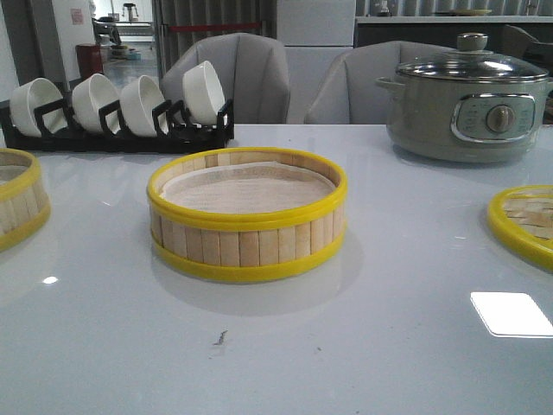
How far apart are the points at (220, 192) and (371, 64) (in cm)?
73.4
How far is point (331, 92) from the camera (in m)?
1.051
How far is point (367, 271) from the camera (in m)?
0.423
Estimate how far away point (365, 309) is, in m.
0.369
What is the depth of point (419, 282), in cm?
40.6
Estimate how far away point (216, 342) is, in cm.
33.2
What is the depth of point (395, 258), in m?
0.446
